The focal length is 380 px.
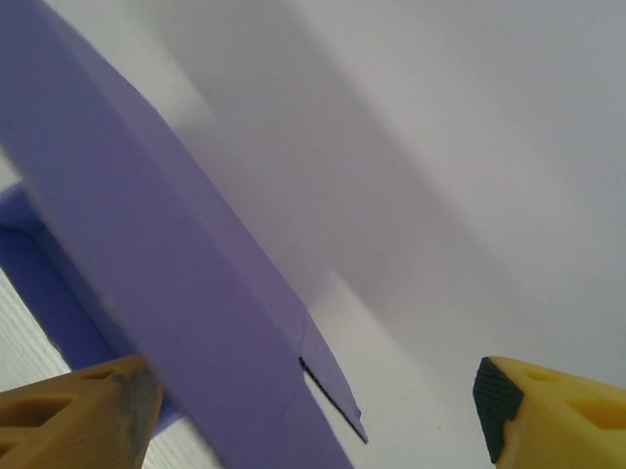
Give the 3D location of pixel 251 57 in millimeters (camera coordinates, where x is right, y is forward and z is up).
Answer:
(-44, 264, 123)

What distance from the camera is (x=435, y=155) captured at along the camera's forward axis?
263 mm

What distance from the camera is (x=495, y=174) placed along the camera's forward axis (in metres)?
0.265

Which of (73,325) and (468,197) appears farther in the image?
(468,197)

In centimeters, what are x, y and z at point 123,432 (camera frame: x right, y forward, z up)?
(-4.0, 7.9, -4.1)

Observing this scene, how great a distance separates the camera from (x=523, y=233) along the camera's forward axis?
260 millimetres

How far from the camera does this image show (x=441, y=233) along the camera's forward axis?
0.256 metres

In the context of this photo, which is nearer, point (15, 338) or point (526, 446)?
point (526, 446)

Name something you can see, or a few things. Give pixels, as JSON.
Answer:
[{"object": "panel", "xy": [148, 245]}]

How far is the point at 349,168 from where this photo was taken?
0.258 metres

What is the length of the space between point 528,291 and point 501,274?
0.072 ft

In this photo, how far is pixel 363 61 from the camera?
269 millimetres

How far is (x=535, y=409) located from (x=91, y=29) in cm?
32.1

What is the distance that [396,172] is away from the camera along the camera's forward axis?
26.0 centimetres

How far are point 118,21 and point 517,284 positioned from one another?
32.6 cm

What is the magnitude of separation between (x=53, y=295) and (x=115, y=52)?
165mm

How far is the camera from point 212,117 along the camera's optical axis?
25.6cm

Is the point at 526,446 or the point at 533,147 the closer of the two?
the point at 526,446
